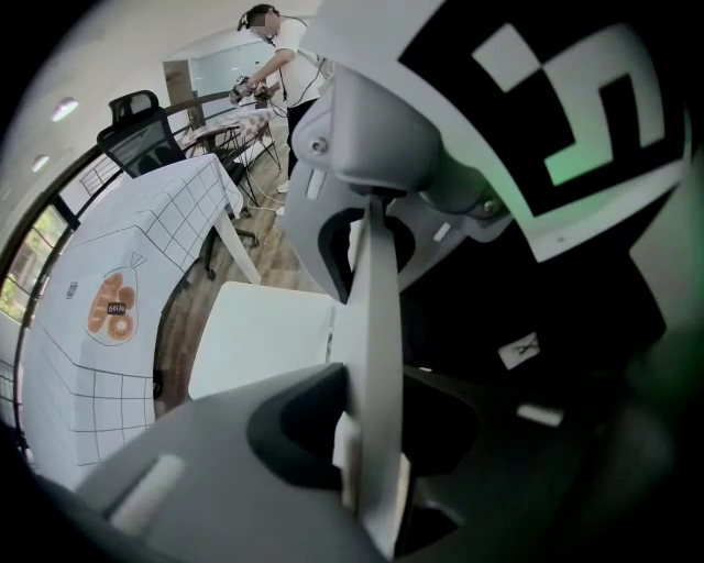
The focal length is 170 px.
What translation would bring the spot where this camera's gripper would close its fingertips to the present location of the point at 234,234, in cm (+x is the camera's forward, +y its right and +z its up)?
(51.7, -54.6, 26.1)

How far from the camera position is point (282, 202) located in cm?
138.2

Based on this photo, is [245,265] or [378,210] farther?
[245,265]

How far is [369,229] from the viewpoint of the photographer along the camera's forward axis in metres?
0.099

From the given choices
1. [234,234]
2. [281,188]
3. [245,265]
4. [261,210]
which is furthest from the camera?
[281,188]

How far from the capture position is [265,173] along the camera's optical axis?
1.666 m

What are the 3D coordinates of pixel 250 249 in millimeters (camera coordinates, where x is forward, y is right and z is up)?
(1076, -770, 236)

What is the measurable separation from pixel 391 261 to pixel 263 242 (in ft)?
4.203

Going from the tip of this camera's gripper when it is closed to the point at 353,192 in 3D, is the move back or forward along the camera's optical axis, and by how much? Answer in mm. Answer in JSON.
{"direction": "back", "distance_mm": 28}

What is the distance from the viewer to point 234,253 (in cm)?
68.2

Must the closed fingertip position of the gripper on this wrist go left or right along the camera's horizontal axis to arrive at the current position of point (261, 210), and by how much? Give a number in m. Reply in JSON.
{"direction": "left", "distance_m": 0.857}

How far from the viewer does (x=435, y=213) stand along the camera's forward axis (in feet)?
0.286

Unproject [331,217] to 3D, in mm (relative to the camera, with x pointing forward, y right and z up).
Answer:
(95, -15, 38)

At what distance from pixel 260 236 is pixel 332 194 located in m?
1.315

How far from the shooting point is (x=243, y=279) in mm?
942

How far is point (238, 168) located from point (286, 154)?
1.661 m

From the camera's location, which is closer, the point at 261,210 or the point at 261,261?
the point at 261,261

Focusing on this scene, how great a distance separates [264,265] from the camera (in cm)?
102.5

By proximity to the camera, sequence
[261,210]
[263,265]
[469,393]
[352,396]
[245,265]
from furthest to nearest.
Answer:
[261,210]
[263,265]
[245,265]
[352,396]
[469,393]

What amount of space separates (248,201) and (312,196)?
1781 mm

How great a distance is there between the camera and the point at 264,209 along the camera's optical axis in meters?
1.311

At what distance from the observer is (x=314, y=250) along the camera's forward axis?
0.110 meters

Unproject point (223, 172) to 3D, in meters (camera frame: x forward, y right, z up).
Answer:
(0.423, -0.460, 0.381)

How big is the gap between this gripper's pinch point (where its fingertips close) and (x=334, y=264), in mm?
70

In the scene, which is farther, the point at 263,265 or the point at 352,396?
the point at 263,265

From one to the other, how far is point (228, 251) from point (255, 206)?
56.4cm

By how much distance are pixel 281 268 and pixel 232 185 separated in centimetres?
61.6
